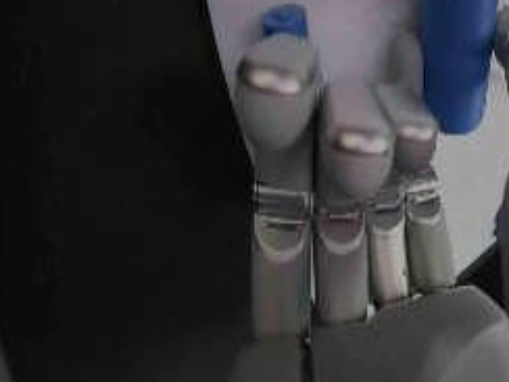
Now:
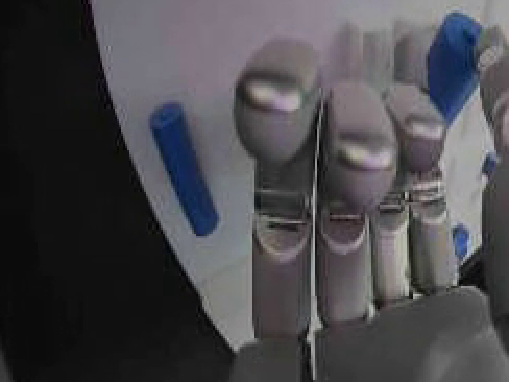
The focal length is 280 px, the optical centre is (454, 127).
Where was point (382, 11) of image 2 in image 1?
out of view
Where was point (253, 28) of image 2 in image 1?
out of view
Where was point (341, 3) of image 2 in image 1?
out of view
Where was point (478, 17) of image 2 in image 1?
out of view
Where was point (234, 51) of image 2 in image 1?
out of view
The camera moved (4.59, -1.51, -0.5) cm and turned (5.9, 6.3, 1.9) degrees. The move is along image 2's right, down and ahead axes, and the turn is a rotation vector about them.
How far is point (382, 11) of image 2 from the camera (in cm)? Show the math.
In image 1: out of view, so can't triangulate
Estimated depth ≈ 13.9 cm
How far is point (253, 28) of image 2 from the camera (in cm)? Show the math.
In image 1: out of view, so can't triangulate
Estimated depth ≈ 9.6 cm
